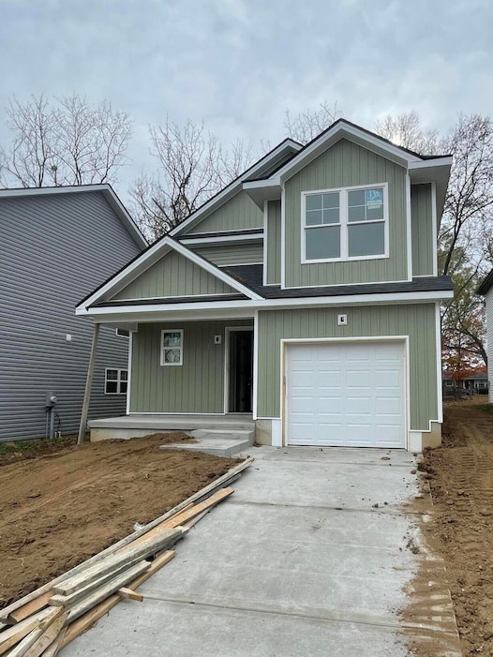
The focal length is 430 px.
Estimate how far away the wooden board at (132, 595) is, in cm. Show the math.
Edges: (117, 592), (143, 597)
True span ≈ 19.3 cm
Span in pixels = √((143 - 117)² + (597 - 592)²) = 26 px
Distance = focal length × true span / span in pixels = 430 × 19.3 / 26 = 319.2 cm
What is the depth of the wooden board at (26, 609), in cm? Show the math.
Edges: (5, 621), (53, 593)
True span ≈ 36.4 cm
Span in pixels = √((53 - 5)² + (621 - 593)²) = 56 px
Distance = focal length × true span / span in pixels = 430 × 36.4 / 56 = 279.5 cm
